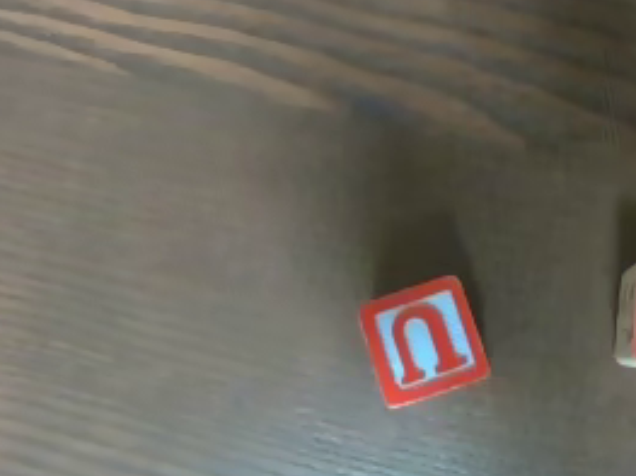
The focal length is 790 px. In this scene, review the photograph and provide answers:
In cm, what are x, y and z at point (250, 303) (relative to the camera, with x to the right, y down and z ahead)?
(-2.1, 2.1, 25.7)

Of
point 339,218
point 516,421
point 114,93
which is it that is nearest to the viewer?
point 516,421

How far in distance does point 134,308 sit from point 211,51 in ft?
0.291

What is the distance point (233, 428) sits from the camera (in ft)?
0.824

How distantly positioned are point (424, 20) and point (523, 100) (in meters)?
0.043

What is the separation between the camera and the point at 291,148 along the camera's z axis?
0.264 metres

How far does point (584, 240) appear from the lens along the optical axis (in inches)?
9.48

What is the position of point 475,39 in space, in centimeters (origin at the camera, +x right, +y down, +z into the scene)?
(5.2, -6.6, 25.9)

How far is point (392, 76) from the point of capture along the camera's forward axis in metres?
0.262

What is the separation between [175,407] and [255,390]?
0.026 meters

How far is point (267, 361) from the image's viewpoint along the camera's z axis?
25.3cm

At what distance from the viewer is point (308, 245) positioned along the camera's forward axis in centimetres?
25.7

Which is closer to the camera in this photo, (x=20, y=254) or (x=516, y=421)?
(x=516, y=421)

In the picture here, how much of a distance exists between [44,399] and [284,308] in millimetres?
81

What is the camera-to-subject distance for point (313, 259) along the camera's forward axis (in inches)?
10.08

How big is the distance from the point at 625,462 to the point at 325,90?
15.3 cm

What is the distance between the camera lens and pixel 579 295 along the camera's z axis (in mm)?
238

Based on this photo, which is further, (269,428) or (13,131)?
(13,131)

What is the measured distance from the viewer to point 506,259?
244mm

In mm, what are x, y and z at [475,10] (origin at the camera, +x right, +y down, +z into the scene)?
(53, -76, 261)

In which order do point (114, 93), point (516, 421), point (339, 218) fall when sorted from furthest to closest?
point (114, 93) → point (339, 218) → point (516, 421)

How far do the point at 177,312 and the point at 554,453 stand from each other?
0.417 feet

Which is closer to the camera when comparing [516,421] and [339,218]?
[516,421]
